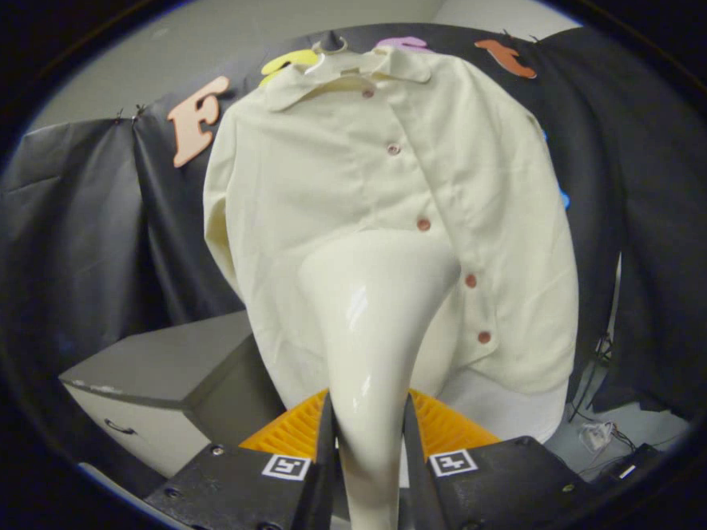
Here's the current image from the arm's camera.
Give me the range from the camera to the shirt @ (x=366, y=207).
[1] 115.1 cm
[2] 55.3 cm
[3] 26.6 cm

3

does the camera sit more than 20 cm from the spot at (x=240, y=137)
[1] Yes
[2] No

1

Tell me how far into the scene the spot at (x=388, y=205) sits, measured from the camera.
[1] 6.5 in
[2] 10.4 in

2

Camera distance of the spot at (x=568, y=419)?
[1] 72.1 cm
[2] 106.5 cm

1

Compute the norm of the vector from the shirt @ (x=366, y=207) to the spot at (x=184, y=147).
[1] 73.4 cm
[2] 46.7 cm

1

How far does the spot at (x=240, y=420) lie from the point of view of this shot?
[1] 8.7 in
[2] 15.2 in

1

